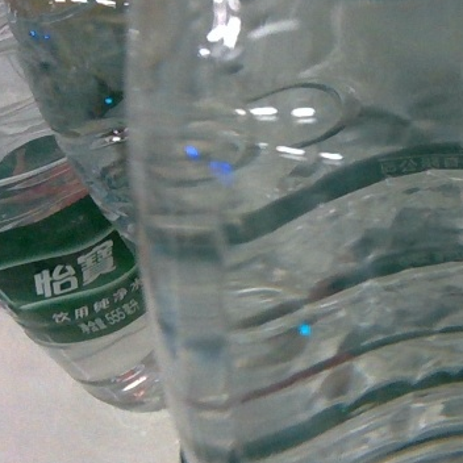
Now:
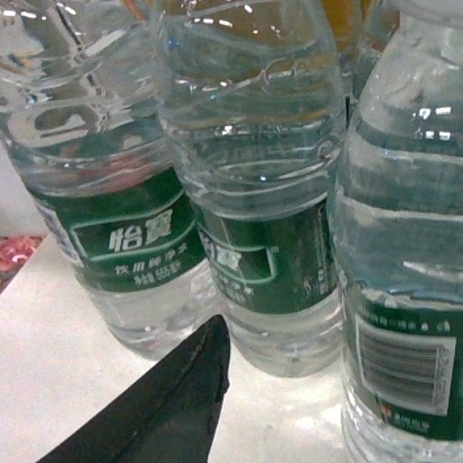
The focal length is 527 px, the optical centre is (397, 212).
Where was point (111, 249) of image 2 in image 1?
[40, 294]
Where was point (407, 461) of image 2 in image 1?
out of view
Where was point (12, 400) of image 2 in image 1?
out of view
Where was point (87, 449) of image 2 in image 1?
on the gripper
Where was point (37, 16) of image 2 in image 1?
out of view
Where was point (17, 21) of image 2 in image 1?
out of view
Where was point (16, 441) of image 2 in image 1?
out of view
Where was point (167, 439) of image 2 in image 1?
on the gripper
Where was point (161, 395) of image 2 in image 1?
on the gripper
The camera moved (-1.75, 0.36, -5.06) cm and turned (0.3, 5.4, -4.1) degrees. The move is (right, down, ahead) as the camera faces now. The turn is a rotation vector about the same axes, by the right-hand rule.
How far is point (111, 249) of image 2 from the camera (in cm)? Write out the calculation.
Match in image 1: (40, 294)
Lens distortion: too large to triangulate
Depth by eye ≈ 20.3 cm
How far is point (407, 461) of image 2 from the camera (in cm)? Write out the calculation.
Match in image 1: out of view, so can't triangulate
Depth by eye ≈ 14.6 cm
